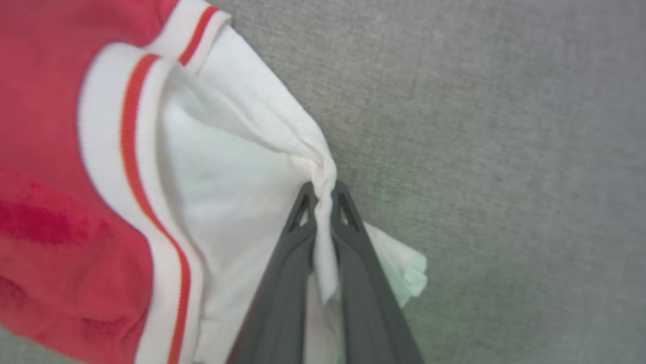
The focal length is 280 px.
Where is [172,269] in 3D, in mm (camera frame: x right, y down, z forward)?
(-52, 30, 96)

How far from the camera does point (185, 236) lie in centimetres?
9.6

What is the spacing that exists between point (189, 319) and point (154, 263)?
23mm

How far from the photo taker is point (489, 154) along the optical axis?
4.54 inches

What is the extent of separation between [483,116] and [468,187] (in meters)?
0.030

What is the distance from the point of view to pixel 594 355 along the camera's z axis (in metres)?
0.124

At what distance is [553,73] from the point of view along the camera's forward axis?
12.0cm

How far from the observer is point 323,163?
0.321ft

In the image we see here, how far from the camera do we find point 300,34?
0.350 ft

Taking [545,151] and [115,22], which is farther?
[545,151]

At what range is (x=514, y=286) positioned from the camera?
0.118 metres

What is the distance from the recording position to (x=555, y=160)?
12.0 centimetres

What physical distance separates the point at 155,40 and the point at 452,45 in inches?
4.56

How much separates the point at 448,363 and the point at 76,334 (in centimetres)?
14.1

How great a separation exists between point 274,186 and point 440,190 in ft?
0.216

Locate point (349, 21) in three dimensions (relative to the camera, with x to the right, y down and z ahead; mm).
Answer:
(11, -64, 109)

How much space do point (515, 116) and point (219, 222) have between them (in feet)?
0.416

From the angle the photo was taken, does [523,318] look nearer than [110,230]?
No

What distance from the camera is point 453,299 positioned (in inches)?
4.52

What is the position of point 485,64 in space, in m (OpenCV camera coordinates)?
(0.069, -0.050, 0.116)

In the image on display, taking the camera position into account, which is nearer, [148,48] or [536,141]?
[148,48]
